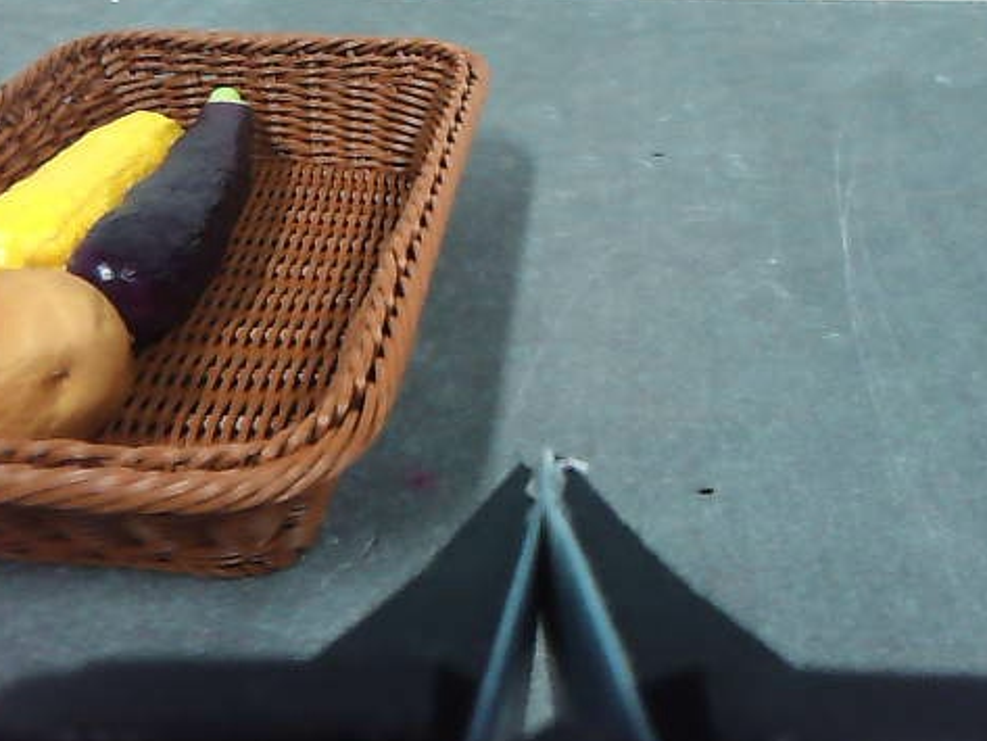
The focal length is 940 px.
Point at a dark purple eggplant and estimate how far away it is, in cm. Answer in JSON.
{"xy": [155, 251], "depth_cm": 30.9}
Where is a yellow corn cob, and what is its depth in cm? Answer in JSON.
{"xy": [30, 226], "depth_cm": 31.4}
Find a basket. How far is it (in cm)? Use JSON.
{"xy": [261, 397], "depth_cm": 30.7}
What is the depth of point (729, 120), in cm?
53.4
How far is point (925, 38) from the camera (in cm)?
65.4
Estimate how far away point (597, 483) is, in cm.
29.7
